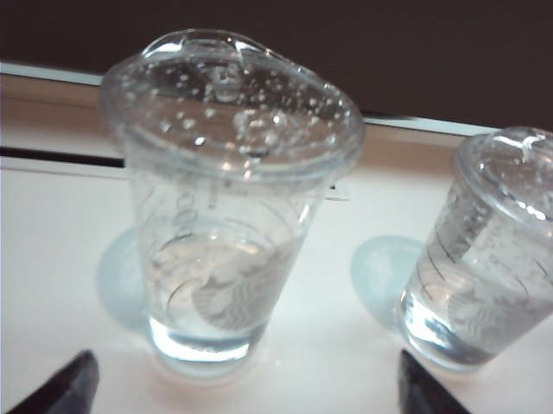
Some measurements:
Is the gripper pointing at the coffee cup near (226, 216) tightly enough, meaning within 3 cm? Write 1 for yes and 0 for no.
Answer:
1
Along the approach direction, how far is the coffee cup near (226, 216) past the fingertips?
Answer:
about 5.1 cm
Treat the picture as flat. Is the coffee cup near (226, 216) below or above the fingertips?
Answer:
above
